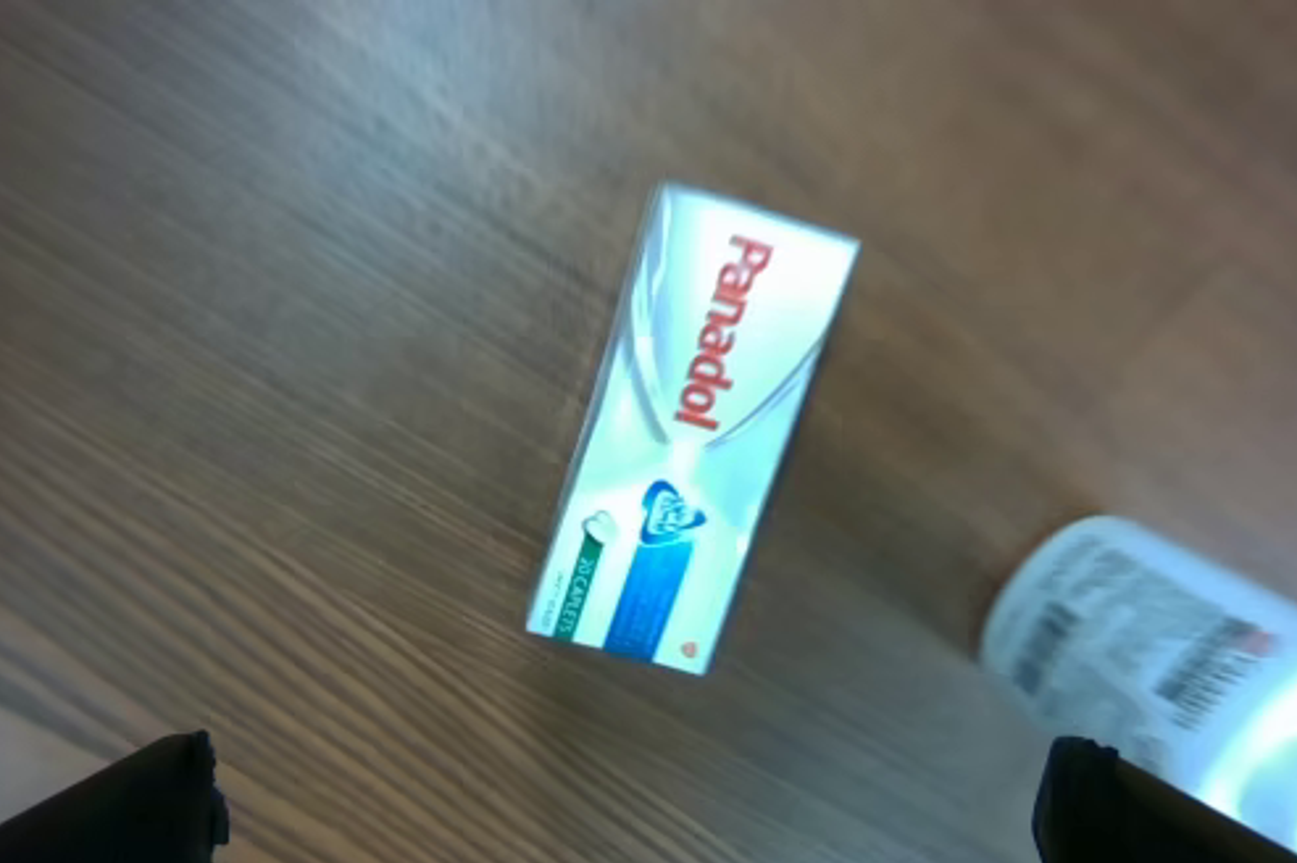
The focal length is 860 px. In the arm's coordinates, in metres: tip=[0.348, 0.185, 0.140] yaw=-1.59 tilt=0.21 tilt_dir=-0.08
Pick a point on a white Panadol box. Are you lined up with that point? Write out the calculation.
White Panadol box: at (740, 272)
Where the gripper would land: (624, 490)
Error right in the image ≈ 0.028 m
Error up in the image ≈ 0.054 m
Image right, in the arm's axes = (cos(yaw), sin(yaw)) = (cos(-1.59), sin(-1.59)) = (-0.019, -1.000)
Image up, in the arm's axes = (-sin(yaw), cos(yaw)) = (1.000, -0.019)
Move = error right × image right + error up × image up = 0.028 × (-0.019, -1.000) + 0.054 × (1.000, -0.019) = (0.053, -0.029) m
Target = tip + move = (0.348, 0.185) + (0.053, -0.029) = (0.401, 0.156) m
Distance to move = √(0.053² + (-0.029)²) = 0.060 m
Lined up (within 0.02 m)? 0.060 ≥ 0.02, so no
